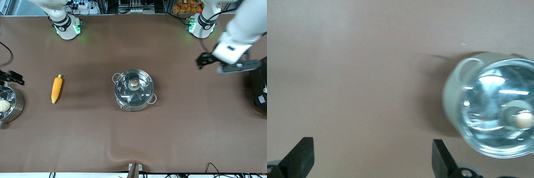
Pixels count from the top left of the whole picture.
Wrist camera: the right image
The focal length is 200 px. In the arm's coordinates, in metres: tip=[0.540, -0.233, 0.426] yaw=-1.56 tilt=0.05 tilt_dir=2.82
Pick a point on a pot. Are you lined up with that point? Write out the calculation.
Pot: at (450, 102)
Going straight down, the gripper lands at: (385, 74)
Gap right in the picture ≈ 0.166 m
Gap up in the picture ≈ -0.063 m
Picture right, in the arm's axes = (cos(yaw), sin(yaw)) = (cos(-1.56), sin(-1.56)) = (0.011, -1.000)
Picture up, in the arm's axes = (-sin(yaw), cos(yaw)) = (1.000, 0.011)
Move = gap right × picture right + gap up × picture up = 0.166 × (0.011, -1.000) + (-0.063) × (1.000, 0.011) = (-0.061, -0.167) m
Target = tip + move = (0.540, -0.233) + (-0.061, -0.167) = (0.479, -0.400) m
Distance to move = √((-0.061)² + (-0.167)²) = 0.178 m
Lined up (within 0.02 m)? 0.178 ≥ 0.02, so no
